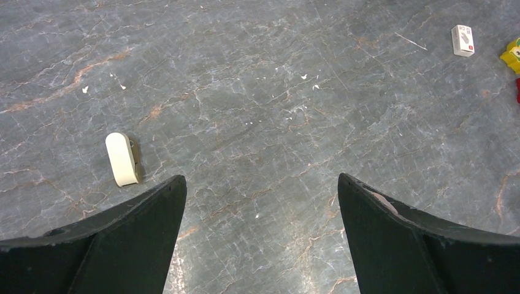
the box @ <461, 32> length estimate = 60 mm.
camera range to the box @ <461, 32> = 491 mm.
